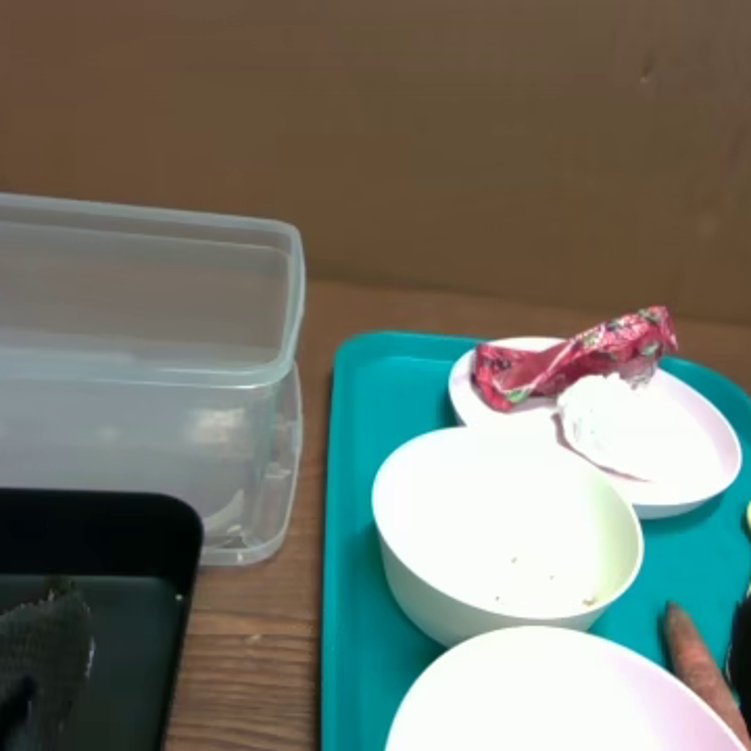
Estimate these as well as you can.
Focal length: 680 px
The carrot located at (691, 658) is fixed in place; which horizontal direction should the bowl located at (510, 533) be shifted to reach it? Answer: right
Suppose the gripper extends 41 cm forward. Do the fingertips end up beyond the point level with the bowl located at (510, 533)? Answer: yes
